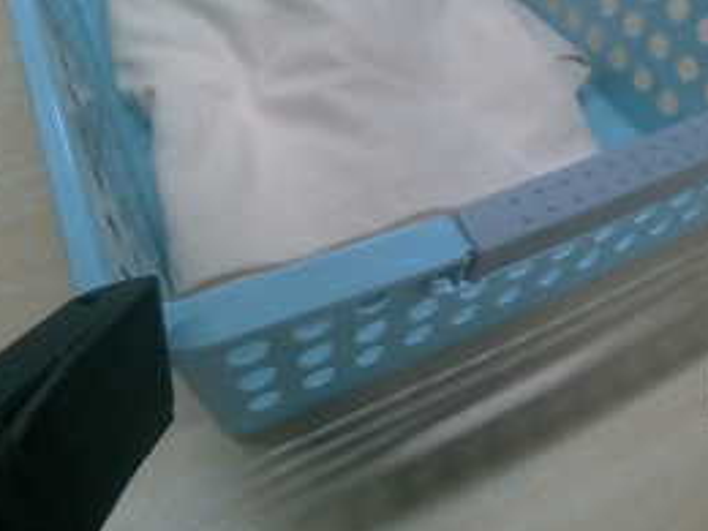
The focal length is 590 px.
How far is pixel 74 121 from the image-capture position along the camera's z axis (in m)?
0.139

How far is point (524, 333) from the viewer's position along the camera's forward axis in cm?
19.2

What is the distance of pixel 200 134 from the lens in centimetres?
21.0

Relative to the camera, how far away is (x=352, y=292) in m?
0.104

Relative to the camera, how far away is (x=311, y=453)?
6.75 inches

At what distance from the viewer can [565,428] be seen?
173 mm

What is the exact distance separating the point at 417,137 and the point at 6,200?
0.508 feet

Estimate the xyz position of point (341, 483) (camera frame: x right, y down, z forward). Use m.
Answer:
(-0.003, 0.061, 0.166)

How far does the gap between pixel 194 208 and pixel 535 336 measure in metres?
0.118

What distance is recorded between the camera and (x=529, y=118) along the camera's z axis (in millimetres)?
230

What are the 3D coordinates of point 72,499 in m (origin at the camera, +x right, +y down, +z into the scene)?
(-0.032, 0.027, 0.069)

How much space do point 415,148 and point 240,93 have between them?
0.266 ft

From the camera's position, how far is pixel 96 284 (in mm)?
92

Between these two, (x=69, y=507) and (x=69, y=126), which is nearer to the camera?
(x=69, y=507)

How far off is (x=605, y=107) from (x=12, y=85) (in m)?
0.258

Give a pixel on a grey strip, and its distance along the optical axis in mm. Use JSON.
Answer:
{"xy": [608, 191], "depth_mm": 116}

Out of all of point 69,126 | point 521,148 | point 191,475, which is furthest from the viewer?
point 521,148

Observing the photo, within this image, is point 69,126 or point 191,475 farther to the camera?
point 191,475
